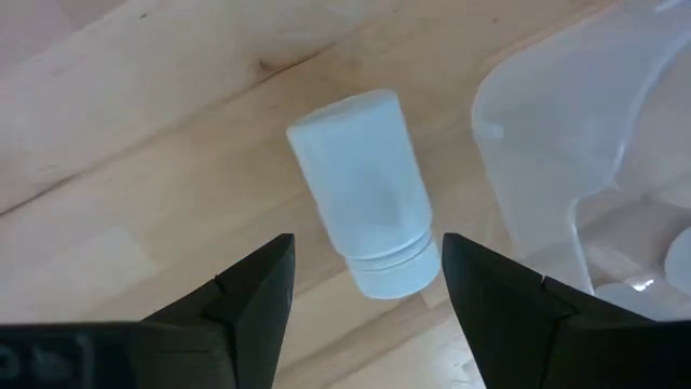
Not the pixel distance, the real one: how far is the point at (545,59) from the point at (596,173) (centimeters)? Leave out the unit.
6.3
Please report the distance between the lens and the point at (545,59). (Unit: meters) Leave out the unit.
0.149
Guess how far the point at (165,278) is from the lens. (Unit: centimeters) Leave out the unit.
15.1
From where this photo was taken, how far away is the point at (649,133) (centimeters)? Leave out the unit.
16.7
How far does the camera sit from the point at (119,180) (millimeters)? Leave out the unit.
136
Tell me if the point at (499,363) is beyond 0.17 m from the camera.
Nope.
